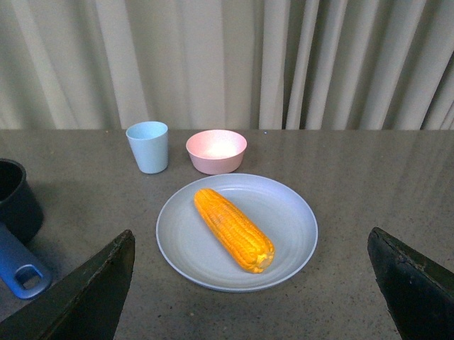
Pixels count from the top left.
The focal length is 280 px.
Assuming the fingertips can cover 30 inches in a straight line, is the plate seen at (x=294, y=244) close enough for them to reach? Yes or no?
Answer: yes
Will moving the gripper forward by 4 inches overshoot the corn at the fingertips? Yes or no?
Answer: no
